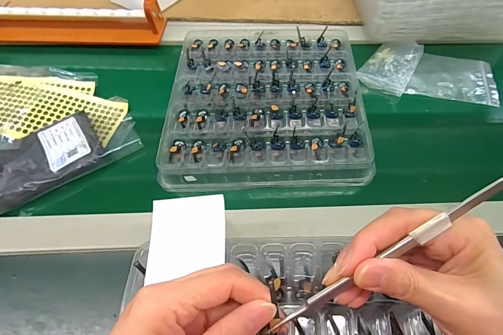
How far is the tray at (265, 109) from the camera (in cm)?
42.9
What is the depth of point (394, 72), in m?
0.48
